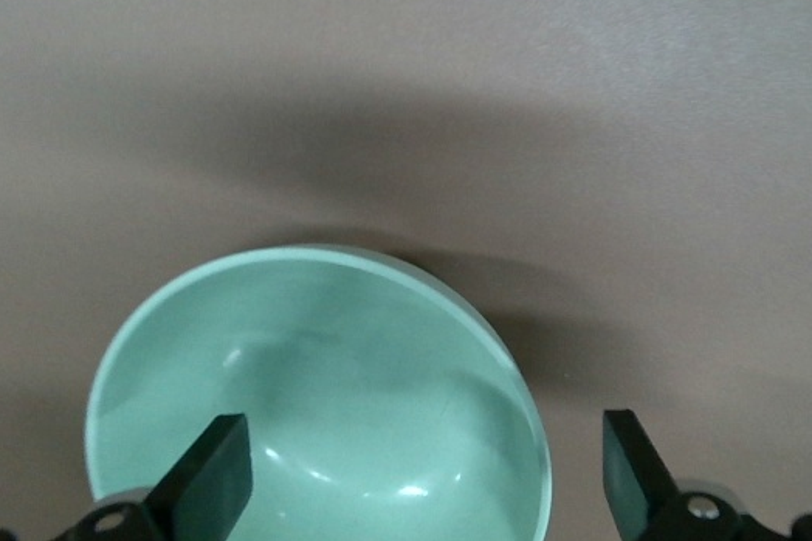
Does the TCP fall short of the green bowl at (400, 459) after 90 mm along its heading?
No
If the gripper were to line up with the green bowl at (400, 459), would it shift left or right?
Going by the photo, left.
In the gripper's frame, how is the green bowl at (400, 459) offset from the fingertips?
Move 14 mm left, 40 mm down and 50 mm forward.
